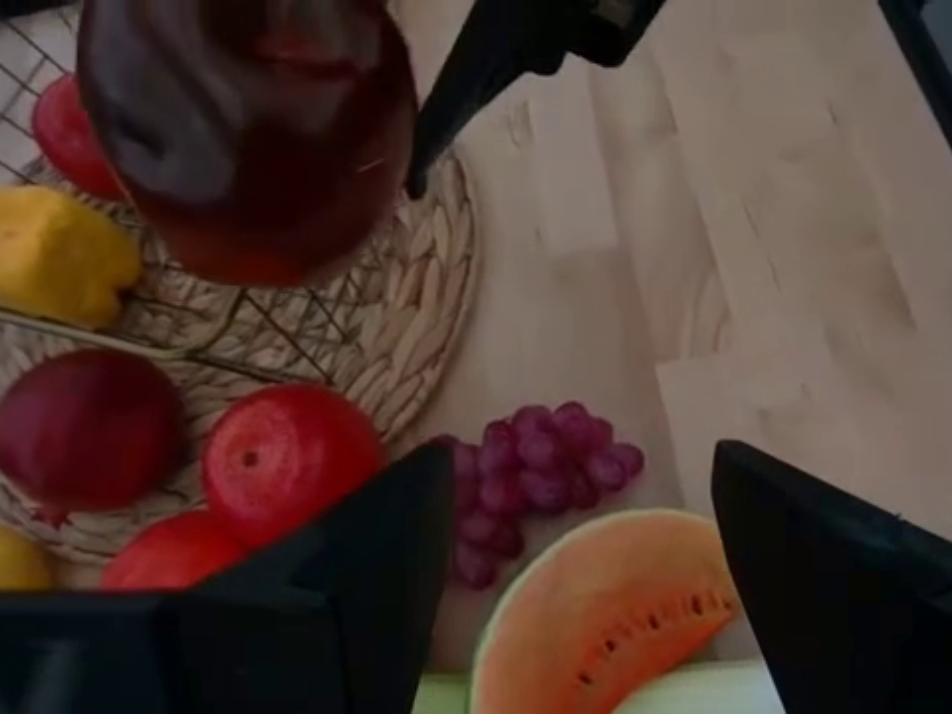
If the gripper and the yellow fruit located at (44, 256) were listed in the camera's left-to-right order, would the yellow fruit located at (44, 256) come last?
no
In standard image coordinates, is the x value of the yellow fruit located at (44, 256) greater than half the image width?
no
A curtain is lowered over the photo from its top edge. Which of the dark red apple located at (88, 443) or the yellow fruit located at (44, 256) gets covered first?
the yellow fruit
